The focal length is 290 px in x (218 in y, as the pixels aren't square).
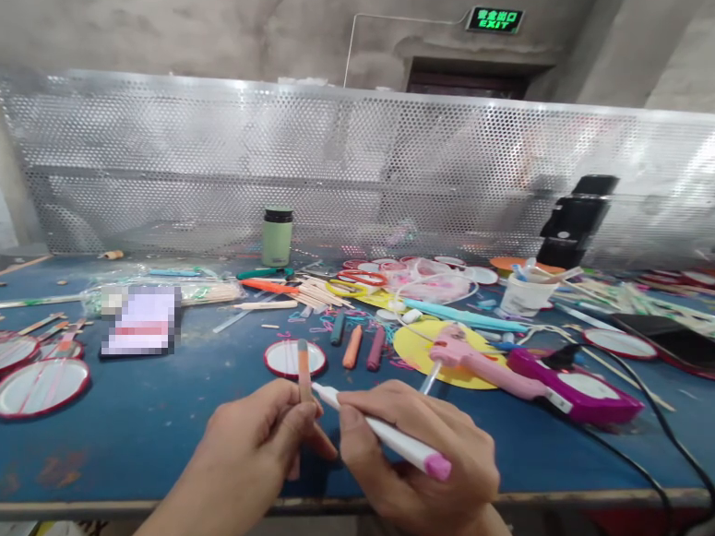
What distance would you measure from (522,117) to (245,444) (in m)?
0.919

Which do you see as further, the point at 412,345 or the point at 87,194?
the point at 87,194

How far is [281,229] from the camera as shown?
644mm

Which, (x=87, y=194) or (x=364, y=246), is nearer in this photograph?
(x=87, y=194)

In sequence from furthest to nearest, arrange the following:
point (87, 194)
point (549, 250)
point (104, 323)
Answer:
point (549, 250) → point (87, 194) → point (104, 323)

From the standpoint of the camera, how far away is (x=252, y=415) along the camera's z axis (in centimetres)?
18.5

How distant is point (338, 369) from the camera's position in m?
0.346

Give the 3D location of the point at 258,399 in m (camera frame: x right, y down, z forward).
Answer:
(-0.071, 0.125, 0.199)

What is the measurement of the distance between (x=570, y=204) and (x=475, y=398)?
27.68 inches

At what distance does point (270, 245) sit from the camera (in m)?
0.656

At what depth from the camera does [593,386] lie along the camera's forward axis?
35.5 cm

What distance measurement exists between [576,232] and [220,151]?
2.832 ft

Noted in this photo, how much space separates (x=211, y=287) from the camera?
0.458m

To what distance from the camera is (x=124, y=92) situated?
44.9 centimetres

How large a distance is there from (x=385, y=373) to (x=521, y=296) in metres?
0.336

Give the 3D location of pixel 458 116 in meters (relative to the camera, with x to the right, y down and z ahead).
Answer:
(0.214, -0.441, 0.688)

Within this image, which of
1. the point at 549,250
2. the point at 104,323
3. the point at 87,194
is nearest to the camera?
the point at 104,323

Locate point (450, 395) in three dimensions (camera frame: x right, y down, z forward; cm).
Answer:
(9.1, 17.5, 33.4)

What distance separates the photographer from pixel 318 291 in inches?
21.56

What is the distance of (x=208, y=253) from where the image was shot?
701 millimetres

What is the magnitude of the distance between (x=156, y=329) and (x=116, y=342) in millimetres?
52

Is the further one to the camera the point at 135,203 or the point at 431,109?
the point at 431,109

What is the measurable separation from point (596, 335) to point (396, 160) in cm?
57.8
